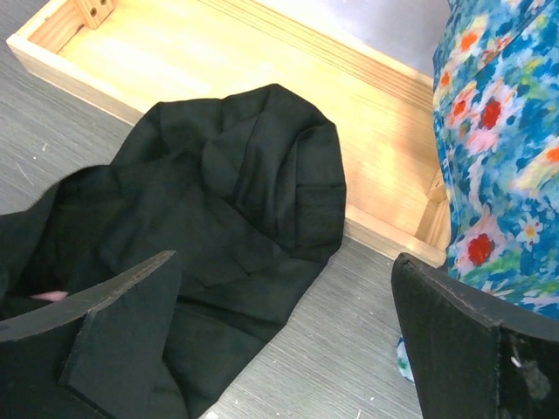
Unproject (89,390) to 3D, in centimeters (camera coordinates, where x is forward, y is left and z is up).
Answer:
(8.4, 4.2, -4.0)

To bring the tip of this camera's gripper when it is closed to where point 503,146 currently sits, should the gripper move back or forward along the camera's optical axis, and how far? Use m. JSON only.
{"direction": "forward", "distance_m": 0.105}

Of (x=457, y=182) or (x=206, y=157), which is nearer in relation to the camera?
(x=457, y=182)

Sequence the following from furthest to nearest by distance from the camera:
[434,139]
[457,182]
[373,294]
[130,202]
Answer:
1. [434,139]
2. [373,294]
3. [130,202]
4. [457,182]

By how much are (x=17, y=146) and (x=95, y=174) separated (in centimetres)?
14.4

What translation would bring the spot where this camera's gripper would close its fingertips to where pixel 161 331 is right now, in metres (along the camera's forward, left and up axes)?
(-0.020, 0.042, -0.022)

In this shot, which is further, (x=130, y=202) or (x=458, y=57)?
(x=130, y=202)

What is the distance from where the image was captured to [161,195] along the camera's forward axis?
0.371 meters

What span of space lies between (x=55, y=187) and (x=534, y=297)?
0.428 meters

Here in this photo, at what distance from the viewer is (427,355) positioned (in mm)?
110

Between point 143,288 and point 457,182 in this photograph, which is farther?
point 457,182

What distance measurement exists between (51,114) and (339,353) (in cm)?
46.1

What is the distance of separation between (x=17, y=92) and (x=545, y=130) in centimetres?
57.9

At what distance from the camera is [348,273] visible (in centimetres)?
45.3

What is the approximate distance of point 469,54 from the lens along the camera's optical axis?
293mm

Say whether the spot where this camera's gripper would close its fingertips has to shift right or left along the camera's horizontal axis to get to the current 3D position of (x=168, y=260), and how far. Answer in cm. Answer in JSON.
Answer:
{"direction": "left", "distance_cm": 4.2}

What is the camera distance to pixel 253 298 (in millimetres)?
415

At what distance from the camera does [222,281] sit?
15.79 inches

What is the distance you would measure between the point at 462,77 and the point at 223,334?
0.338 meters

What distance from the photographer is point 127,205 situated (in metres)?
0.382

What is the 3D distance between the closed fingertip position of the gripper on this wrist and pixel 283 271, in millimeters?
277

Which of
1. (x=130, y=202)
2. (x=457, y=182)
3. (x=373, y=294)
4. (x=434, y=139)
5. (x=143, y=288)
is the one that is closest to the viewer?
(x=143, y=288)

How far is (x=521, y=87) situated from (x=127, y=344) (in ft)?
0.900

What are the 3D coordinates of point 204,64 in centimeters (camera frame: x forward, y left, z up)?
(53.0, 10.4, 20.2)

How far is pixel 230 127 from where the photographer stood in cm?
43.2

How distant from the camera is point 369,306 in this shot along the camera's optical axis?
0.443 metres

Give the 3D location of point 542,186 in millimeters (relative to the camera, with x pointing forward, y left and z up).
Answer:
(210, -150, 13)
